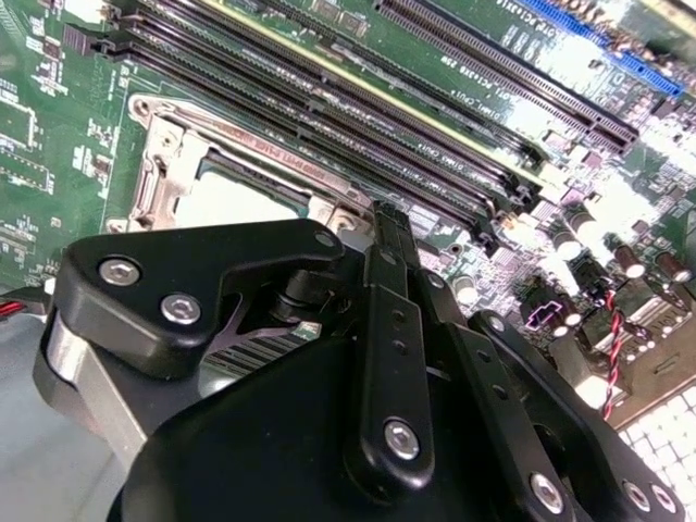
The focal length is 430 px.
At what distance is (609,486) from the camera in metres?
0.080

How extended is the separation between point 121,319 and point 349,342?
43 mm

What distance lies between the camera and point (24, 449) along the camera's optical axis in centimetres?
16.4

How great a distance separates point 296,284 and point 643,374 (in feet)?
0.472

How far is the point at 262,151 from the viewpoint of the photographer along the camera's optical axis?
153mm

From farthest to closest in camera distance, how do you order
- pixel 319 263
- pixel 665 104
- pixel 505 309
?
pixel 505 309 > pixel 665 104 > pixel 319 263

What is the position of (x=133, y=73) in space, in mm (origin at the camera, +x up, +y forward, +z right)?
(63, 144, -72)

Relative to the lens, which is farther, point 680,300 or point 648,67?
point 680,300

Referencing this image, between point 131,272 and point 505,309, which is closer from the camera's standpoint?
point 131,272

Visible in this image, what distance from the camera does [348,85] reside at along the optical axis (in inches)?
5.38

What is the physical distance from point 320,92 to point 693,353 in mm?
158

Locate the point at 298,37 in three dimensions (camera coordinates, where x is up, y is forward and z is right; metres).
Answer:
(0.068, 0.131, -0.015)

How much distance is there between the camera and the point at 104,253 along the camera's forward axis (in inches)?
3.05

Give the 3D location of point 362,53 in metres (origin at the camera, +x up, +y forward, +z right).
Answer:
(0.063, 0.132, 0.005)

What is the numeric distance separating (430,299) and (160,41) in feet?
0.377

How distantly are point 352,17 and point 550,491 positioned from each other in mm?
128

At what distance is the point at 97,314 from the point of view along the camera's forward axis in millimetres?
70

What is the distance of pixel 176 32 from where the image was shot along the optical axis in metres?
0.132

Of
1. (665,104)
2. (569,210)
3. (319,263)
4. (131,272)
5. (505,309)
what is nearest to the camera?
(131,272)

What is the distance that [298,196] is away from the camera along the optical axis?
6.27 inches

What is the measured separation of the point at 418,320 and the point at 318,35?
3.62 inches

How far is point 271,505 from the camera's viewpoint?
55 millimetres
